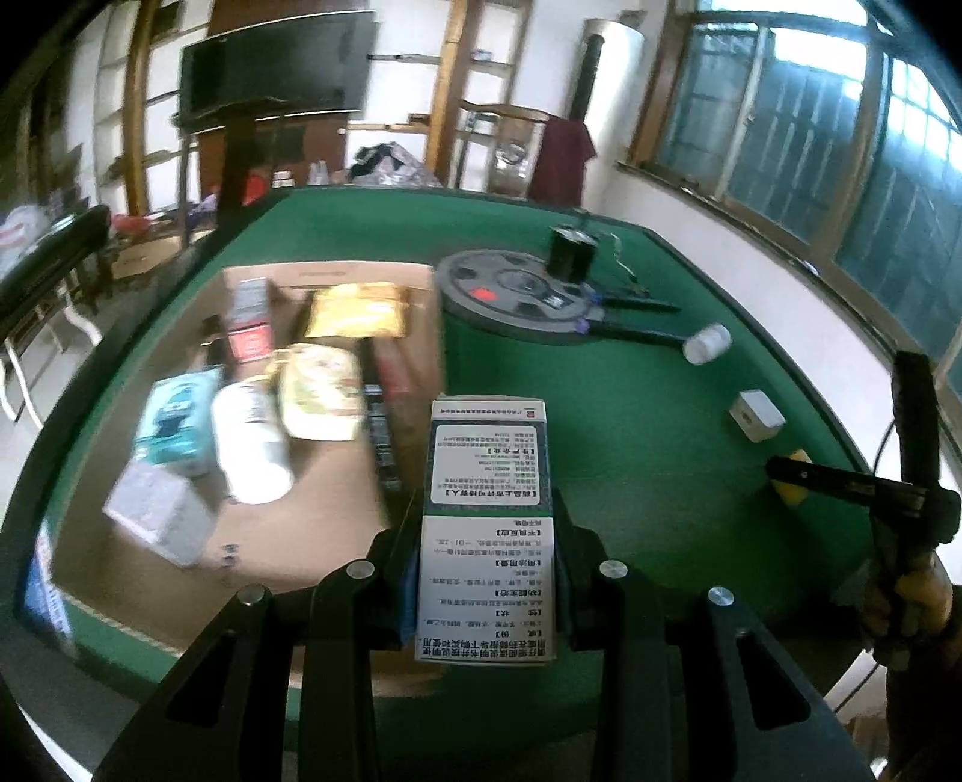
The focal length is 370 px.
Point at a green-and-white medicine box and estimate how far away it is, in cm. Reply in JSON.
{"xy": [487, 530], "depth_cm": 9.4}
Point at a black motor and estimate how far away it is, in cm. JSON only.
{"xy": [572, 253], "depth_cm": 39.0}
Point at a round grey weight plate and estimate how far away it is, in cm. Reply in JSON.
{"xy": [511, 292], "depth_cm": 36.7}
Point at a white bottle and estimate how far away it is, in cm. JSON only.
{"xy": [250, 443], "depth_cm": 14.8}
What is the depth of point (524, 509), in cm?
9.7
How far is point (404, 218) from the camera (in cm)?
50.1
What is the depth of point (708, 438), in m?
0.27
